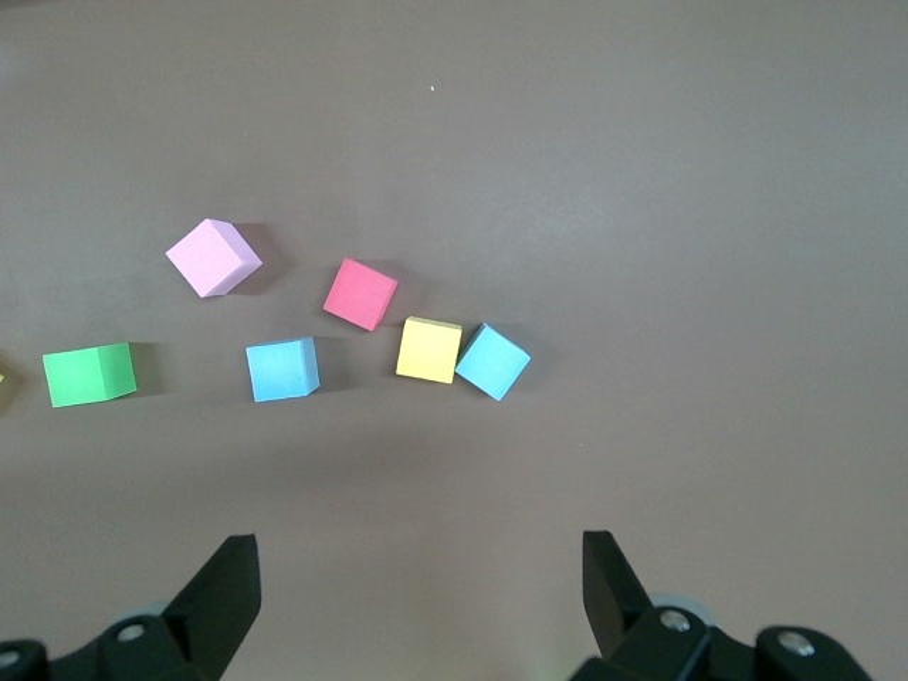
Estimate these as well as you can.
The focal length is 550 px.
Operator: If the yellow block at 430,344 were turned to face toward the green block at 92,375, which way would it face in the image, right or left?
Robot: left
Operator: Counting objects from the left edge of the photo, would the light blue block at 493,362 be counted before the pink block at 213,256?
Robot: no
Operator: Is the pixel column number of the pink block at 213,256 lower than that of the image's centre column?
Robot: yes
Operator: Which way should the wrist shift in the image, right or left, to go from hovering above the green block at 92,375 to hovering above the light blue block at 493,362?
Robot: right
